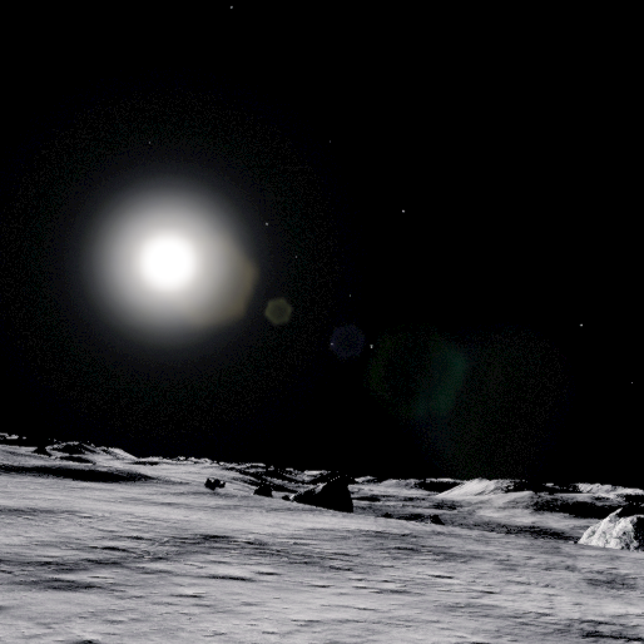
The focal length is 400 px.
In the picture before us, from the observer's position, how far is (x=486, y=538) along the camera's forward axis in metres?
43.1

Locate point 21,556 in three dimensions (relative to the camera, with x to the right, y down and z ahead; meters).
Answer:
(-12.25, 9.70, 15.69)

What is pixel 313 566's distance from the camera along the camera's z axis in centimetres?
2008

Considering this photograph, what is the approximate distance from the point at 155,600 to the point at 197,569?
5119 millimetres

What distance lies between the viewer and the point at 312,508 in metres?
59.2

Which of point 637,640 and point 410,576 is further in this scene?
point 410,576

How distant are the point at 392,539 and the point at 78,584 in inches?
1094

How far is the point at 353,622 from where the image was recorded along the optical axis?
39.4 feet

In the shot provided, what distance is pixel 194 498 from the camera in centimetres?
5459

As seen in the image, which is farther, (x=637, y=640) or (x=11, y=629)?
(x=637, y=640)

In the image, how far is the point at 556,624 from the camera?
1432 cm

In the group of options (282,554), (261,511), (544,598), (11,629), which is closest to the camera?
(11,629)

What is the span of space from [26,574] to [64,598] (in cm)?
341

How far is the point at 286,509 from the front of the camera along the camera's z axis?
173 ft

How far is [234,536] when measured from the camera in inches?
1043

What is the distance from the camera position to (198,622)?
34.7ft

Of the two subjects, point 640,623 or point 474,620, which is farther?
point 640,623

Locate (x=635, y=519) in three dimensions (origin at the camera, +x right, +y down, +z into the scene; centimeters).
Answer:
(3864, 2492, 5074)

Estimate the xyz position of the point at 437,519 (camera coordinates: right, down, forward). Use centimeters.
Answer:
(1750, 3080, 6157)

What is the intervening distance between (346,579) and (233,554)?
21.2 feet

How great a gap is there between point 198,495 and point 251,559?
4365 centimetres

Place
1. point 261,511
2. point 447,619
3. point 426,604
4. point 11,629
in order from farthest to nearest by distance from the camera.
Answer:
point 261,511 > point 426,604 > point 447,619 > point 11,629

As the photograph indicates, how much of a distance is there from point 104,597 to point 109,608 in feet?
4.12
